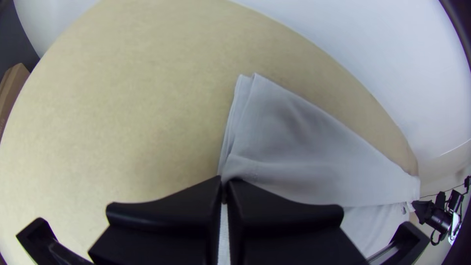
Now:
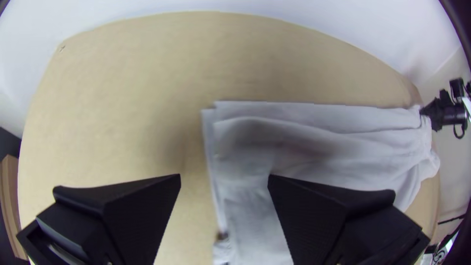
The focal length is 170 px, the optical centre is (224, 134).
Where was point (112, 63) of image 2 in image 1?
[175, 16]
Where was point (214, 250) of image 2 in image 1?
hidden
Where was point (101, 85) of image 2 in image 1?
[160, 26]
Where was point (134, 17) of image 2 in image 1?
out of view
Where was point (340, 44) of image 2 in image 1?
[364, 90]
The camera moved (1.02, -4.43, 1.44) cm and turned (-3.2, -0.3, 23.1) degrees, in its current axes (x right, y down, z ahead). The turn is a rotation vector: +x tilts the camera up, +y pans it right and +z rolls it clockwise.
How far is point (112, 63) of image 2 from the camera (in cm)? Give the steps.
In image 1: (175, 16)
Lens distortion: too large to triangulate
Depth by eye ~ 15.3 cm
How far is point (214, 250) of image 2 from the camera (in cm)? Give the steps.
In image 1: hidden, so can't triangulate
Depth by eye ~ 11.2 cm
